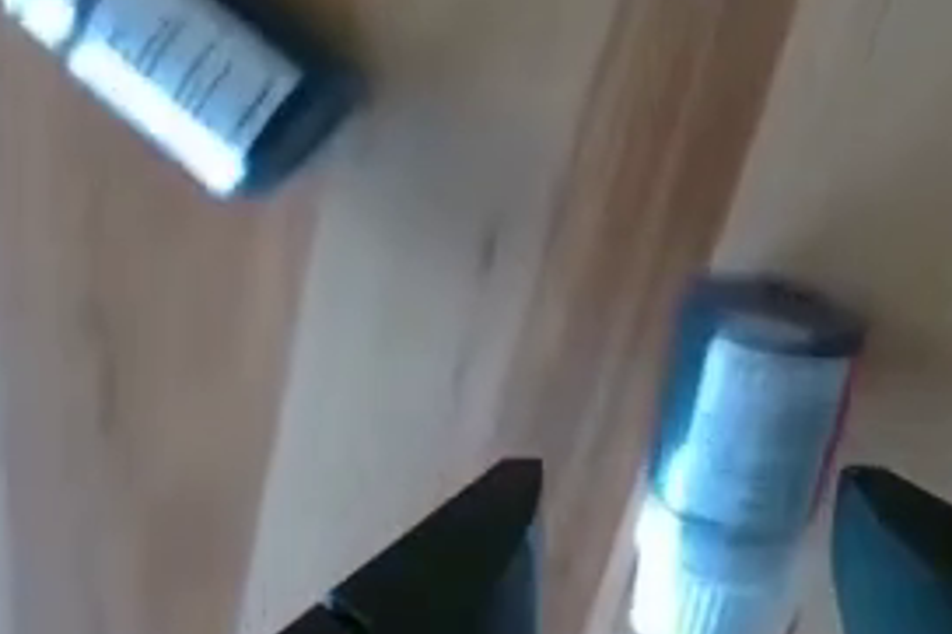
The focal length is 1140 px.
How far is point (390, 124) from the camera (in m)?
0.126
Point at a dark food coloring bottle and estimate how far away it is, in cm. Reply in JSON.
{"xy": [166, 36], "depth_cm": 10.9}
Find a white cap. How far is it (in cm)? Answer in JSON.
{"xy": [712, 593], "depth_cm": 12.1}
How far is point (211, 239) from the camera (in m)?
0.135
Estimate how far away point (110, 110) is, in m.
0.131
